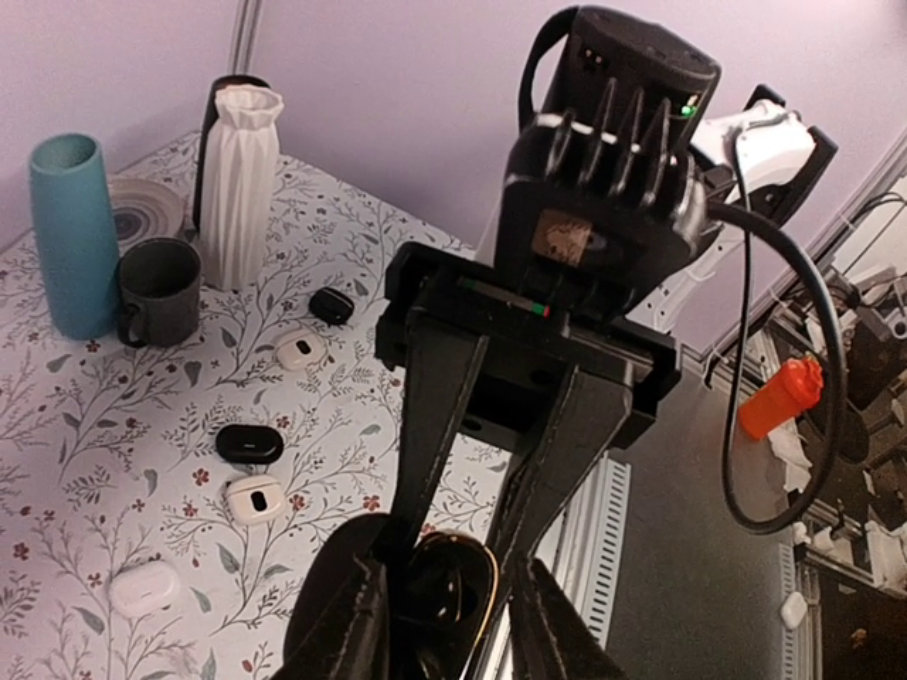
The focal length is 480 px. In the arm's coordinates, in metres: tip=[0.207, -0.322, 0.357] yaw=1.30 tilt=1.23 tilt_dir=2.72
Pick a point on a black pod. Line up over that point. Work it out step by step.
Black pod: at (247, 445)
Spot straight below the gripper: (428, 590)
Offset right in the image ≈ -0.076 m
Offset up in the image ≈ 0.187 m
Image right, in the arm's axes = (cos(yaw), sin(yaw)) = (cos(1.30), sin(1.30)) = (0.267, 0.964)
Image up, in the arm's axes = (-sin(yaw), cos(yaw)) = (-0.964, 0.267)
Move = offset right · image right + offset up · image up = -0.076 · (0.267, 0.964) + 0.187 · (-0.964, 0.267) = (-0.201, -0.023) m
New position = tip + move = (0.207, -0.322) + (-0.201, -0.023) = (0.006, -0.345) m
Length of the move = √((-0.201)² + (-0.023)²) = 0.202 m
Lined up already (within 0.02 m)? 0.202 ≥ 0.02, so no
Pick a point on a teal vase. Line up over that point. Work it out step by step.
Teal vase: at (67, 180)
Spot straight below the gripper: (428, 590)
Offset right in the image ≈ -0.284 m
Offset up in the image ≈ 0.274 m
Image right, in the arm's axes = (cos(yaw), sin(yaw)) = (cos(1.30), sin(1.30)) = (0.267, 0.964)
Image up, in the arm's axes = (-sin(yaw), cos(yaw)) = (-0.964, 0.267)
Move = offset right · image right + offset up · image up = -0.284 · (0.267, 0.964) + 0.274 · (-0.964, 0.267) = (-0.340, -0.201) m
New position = tip + move = (0.207, -0.322) + (-0.340, -0.201) = (-0.133, -0.523) m
Length of the move = √((-0.340)² + (-0.201)²) = 0.395 m
Lined up already (within 0.02 m)? 0.395 ≥ 0.02, so no
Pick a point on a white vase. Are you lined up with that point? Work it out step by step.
White vase: at (244, 148)
Spot straight below the gripper: (428, 590)
Offset right in the image ≈ -0.156 m
Offset up in the image ≈ 0.394 m
Image right, in the arm's axes = (cos(yaw), sin(yaw)) = (cos(1.30), sin(1.30)) = (0.267, 0.964)
Image up, in the arm's axes = (-sin(yaw), cos(yaw)) = (-0.964, 0.267)
Move = offset right · image right + offset up · image up = -0.156 · (0.267, 0.964) + 0.394 · (-0.964, 0.267) = (-0.421, -0.045) m
New position = tip + move = (0.207, -0.322) + (-0.421, -0.045) = (-0.214, -0.367) m
Length of the move = √((-0.421)² + (-0.045)²) = 0.423 m
Lined up (within 0.02 m)? 0.423 ≥ 0.02, so no
